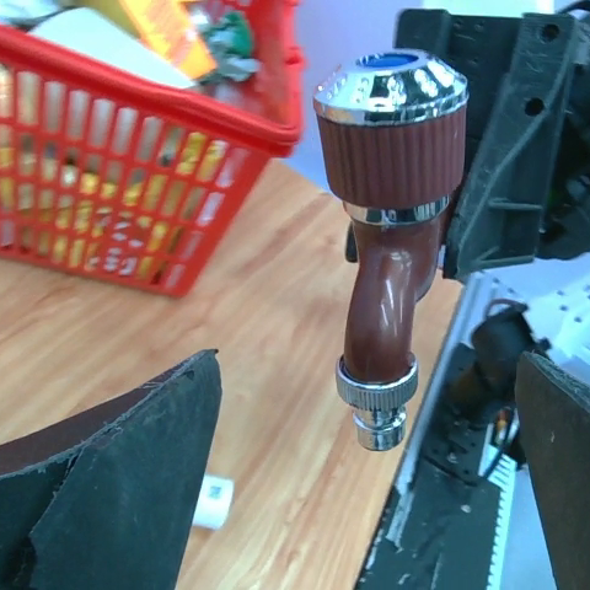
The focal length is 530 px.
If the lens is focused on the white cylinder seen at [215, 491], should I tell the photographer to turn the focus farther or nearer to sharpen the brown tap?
nearer

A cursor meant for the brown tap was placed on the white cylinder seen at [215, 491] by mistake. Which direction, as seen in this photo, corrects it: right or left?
right

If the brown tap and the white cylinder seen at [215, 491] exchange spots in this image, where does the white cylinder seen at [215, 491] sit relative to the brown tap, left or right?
right

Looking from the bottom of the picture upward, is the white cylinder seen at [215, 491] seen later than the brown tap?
no

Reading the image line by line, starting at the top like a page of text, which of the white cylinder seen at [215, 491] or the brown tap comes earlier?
the brown tap

